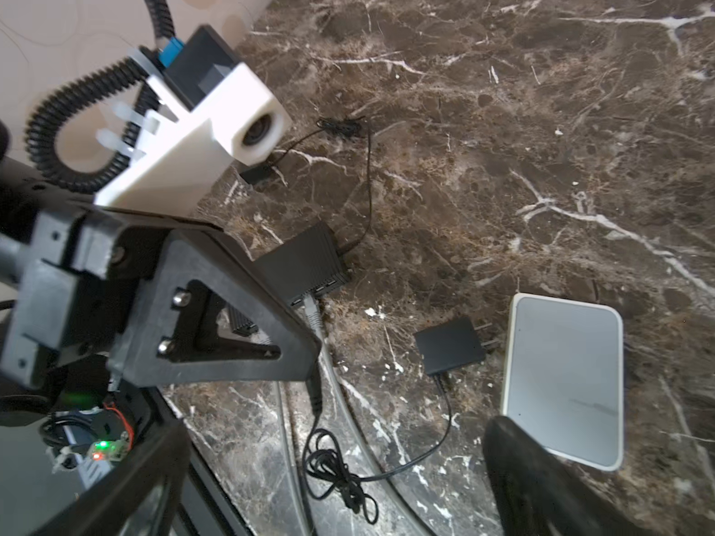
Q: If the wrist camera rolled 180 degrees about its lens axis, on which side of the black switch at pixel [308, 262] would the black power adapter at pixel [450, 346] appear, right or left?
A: Left
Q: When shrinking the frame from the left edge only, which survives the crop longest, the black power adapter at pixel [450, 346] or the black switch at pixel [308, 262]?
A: The black power adapter
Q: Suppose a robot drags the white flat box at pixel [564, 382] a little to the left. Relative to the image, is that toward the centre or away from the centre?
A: Toward the centre
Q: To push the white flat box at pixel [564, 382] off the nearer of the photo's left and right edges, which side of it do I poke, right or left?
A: Left
